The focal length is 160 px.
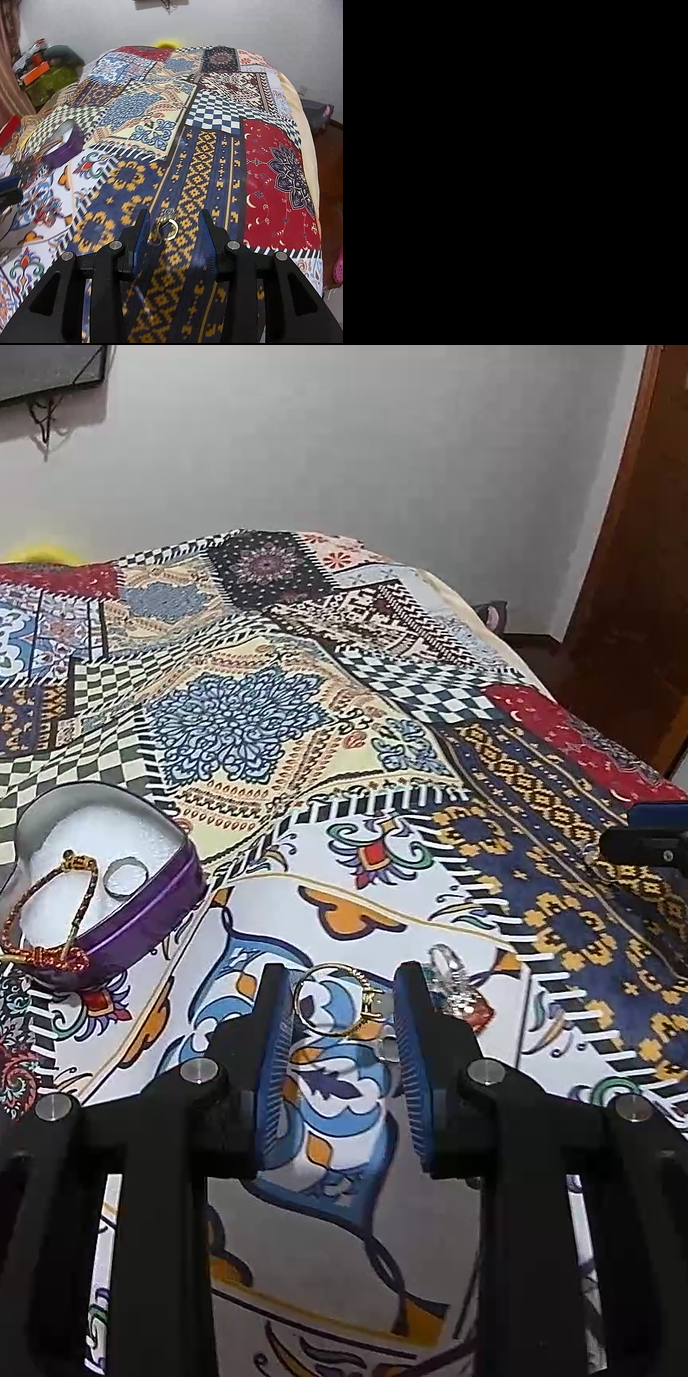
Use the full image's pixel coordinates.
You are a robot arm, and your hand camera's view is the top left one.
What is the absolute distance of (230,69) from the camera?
0.46m

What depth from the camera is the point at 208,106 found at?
0.28m

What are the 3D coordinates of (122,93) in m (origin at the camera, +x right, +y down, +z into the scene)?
(-0.146, -0.232, 0.432)

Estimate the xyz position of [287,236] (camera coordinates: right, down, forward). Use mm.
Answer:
(113, 63, 120)

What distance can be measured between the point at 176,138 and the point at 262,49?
1322 millimetres

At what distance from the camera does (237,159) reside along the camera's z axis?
19.0 centimetres

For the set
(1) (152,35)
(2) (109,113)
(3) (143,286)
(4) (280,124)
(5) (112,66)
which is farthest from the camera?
(1) (152,35)

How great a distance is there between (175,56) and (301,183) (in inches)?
26.41

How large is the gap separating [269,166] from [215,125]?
0.10m

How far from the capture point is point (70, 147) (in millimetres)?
230

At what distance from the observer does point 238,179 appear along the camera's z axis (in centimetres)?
17.0

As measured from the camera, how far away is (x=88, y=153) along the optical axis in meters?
0.20

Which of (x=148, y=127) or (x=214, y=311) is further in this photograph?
(x=148, y=127)

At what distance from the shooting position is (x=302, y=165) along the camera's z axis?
0.24 meters

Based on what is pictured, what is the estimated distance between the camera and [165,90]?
1.002ft

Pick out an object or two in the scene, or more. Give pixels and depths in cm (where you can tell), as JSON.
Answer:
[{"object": "clear stone", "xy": [169, 213]}, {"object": "blurred tin", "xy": [63, 150], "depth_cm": 22.5}]

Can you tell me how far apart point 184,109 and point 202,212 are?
0.20 metres

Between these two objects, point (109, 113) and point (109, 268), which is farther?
point (109, 113)
